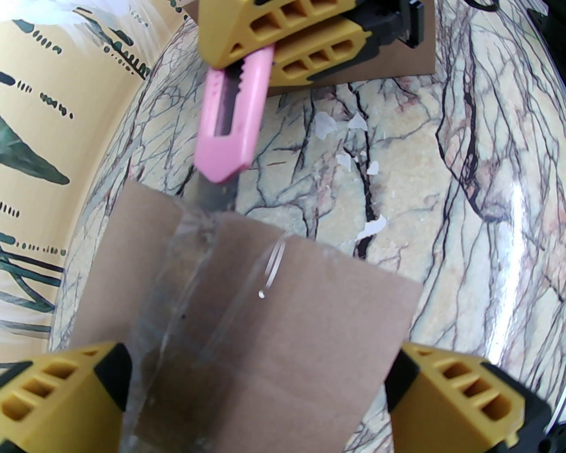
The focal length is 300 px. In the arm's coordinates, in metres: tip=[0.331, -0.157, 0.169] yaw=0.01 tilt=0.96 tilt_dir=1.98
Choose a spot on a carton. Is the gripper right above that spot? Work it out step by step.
Carton: at (287, 336)
Where the gripper would land: (241, 353)
Gap right in the image ≈ 0.020 m
Gap up in the image ≈ 0.007 m
Image right, in the arm's axes = (cos(yaw), sin(yaw)) = (cos(0.01), sin(0.01)) = (1.000, 0.010)
Image up, in the arm's axes = (-sin(yaw), cos(yaw)) = (-0.010, 1.000)
Move = gap right × image right + gap up × image up = 0.020 × (1.000, 0.010) + 0.007 × (-0.010, 1.000) = (0.020, 0.007) m
New position = tip + move = (0.331, -0.157) + (0.020, 0.007) = (0.351, -0.150) m
Distance to move = √(0.020² + 0.007²) = 0.021 m
Lined up (within 0.02 m)? 0.021 ≥ 0.02, so no
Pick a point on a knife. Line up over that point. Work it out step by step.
Knife: at (233, 119)
Where the gripper would land: (241, 353)
Gap right in the image ≈ 0.005 m (as if seen from straight overhead; perspective puts the point's pixel left of the landing spot)
Gap up in the image ≈ 0.084 m
Image right, in the arm's axes = (cos(yaw), sin(yaw)) = (cos(0.01), sin(0.01)) = (1.000, 0.010)
Image up, in the arm's axes = (-sin(yaw), cos(yaw)) = (-0.010, 1.000)
Move = gap right × image right + gap up × image up = 0.005 × (1.000, 0.010) + 0.084 × (-0.010, 1.000) = (0.004, 0.084) m
New position = tip + move = (0.331, -0.157) + (0.004, 0.084) = (0.335, -0.073) m
Distance to move = √(0.004² + 0.084²) = 0.084 m
Already lined up (within 0.02 m)? 0.084 ≥ 0.02, so no
